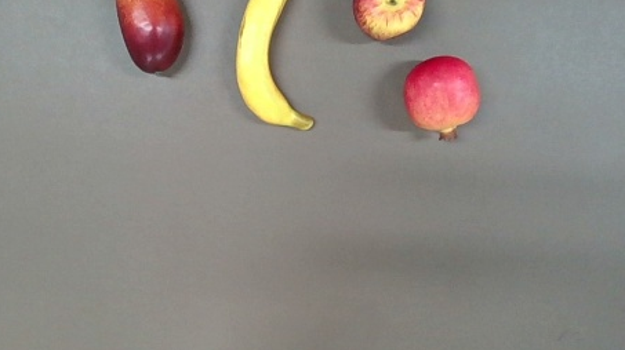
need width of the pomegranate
Probably around 7.9 centimetres.

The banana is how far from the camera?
The camera is 58.0 centimetres from the banana.

